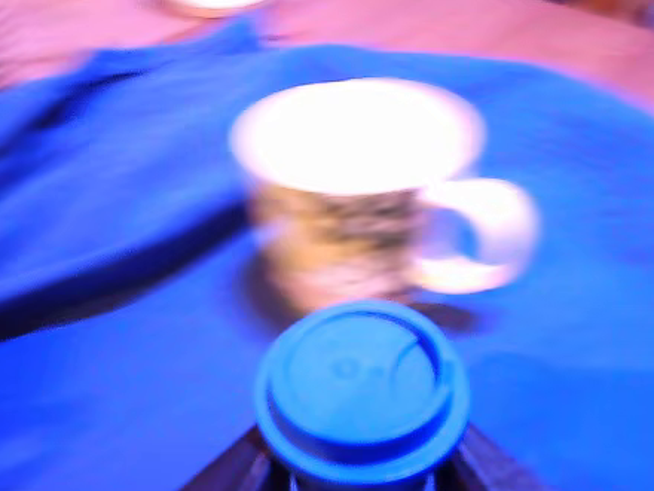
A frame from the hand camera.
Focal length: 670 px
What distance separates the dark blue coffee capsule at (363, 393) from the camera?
Maybe 10.5 cm.

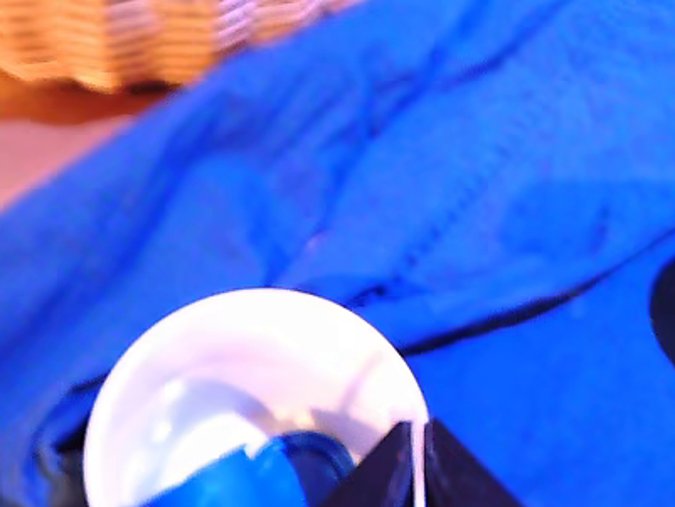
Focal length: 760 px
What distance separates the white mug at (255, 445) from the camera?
Maybe 24.2 cm.

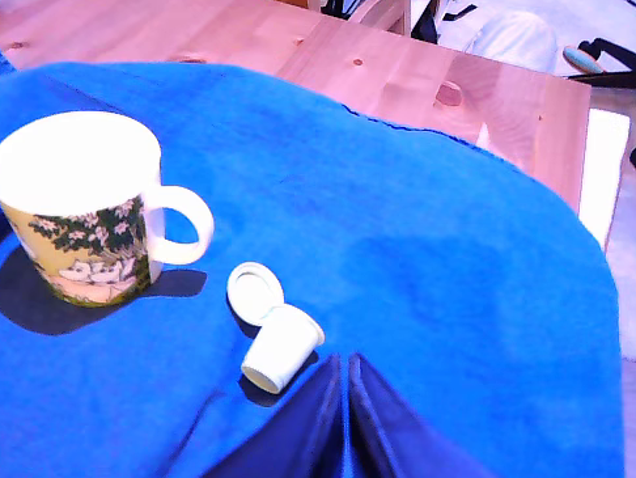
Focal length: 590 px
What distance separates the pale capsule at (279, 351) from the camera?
Maybe 29.9 cm.

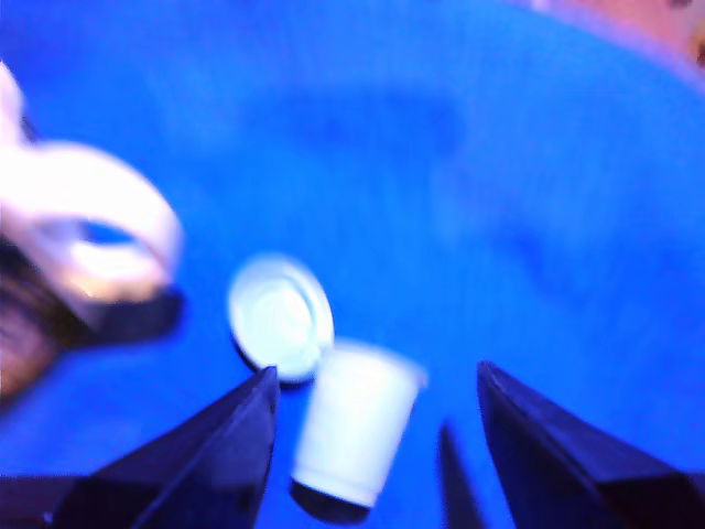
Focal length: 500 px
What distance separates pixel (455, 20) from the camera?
Maybe 20.3 cm.

